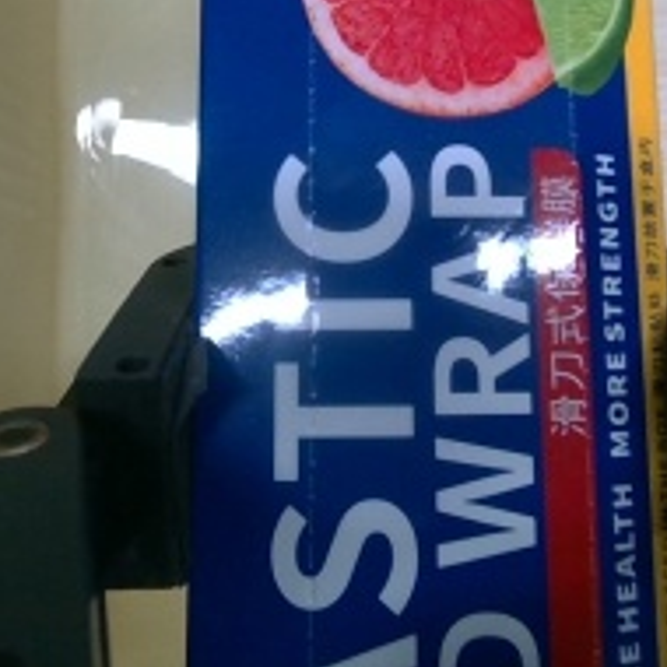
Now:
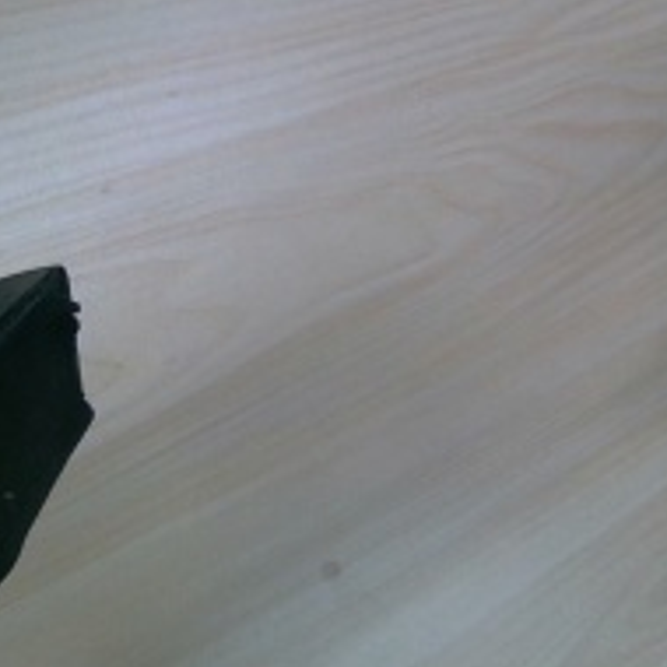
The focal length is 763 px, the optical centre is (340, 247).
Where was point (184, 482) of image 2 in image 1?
out of view
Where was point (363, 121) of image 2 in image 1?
out of view
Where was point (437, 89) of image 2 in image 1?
out of view
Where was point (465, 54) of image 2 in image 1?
out of view
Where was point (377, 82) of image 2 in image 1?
out of view
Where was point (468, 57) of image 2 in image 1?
out of view
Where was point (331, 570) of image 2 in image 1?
out of view
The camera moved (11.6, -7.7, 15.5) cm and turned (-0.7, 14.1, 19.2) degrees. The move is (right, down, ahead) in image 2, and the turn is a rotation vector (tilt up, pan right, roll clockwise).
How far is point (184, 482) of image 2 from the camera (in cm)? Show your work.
Same point in image 1: out of view, so can't triangulate
Depth by eye: about 22.6 cm
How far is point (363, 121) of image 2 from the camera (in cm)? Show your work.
Same point in image 1: out of view, so can't triangulate
Depth by eye: about 26.4 cm
